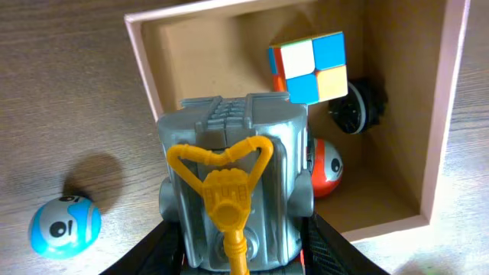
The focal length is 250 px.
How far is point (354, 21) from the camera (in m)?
0.233
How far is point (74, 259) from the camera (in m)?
0.298
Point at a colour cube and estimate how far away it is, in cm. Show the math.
Pixel: (308, 59)
Opposite edges: (305, 38), (315, 102)
Size in pixels = sqrt((315 - 305)**2 + (102 - 38)**2) = 65 px
Real size ~ 5.1 cm
Depth = focal length * real size / size in pixels = 250 * 5.1 / 65 = 19.6 cm
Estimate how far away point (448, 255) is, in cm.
37.4
